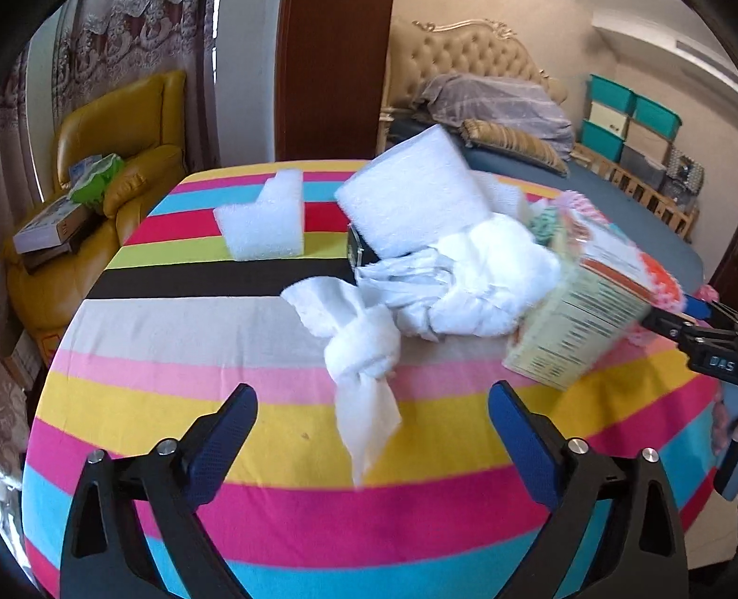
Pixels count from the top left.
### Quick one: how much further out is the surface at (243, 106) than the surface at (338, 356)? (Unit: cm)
93.1 centimetres

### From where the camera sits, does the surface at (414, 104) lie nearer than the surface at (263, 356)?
no

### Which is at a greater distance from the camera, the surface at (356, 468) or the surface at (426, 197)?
the surface at (426, 197)

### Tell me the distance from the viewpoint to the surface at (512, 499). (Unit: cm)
11.0 centimetres

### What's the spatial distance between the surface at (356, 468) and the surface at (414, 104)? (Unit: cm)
193.4 centimetres

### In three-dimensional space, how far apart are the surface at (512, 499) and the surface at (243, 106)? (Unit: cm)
157.0 centimetres

